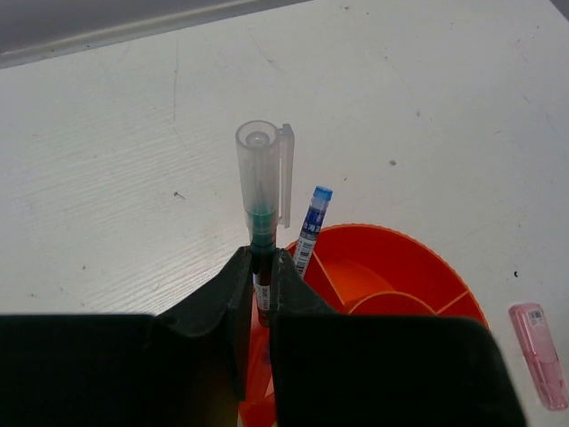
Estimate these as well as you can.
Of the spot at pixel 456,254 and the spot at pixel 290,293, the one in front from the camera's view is the spot at pixel 290,293.
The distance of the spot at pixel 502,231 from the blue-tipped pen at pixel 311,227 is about 26 cm.
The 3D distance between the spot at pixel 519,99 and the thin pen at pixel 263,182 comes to 44 cm.
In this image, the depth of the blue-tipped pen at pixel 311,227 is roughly 19 cm.
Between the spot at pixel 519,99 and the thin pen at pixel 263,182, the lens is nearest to the thin pen at pixel 263,182.
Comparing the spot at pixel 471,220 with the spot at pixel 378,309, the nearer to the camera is the spot at pixel 378,309.
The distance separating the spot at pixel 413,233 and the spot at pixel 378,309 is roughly 17 cm.
